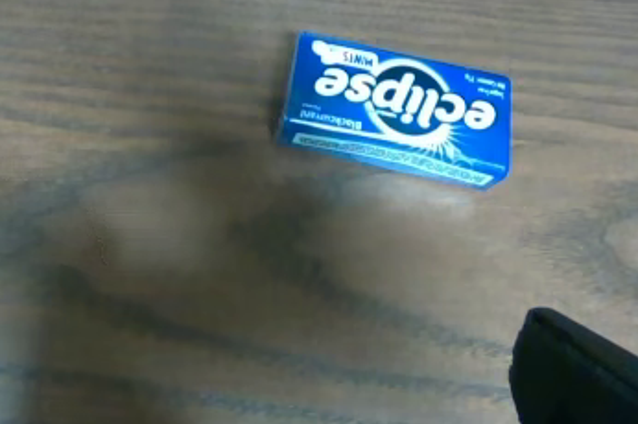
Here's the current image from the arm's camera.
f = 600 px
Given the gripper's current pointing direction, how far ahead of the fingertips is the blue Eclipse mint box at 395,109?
Estimated 110 mm.
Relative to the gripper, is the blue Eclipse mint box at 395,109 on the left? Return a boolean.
false
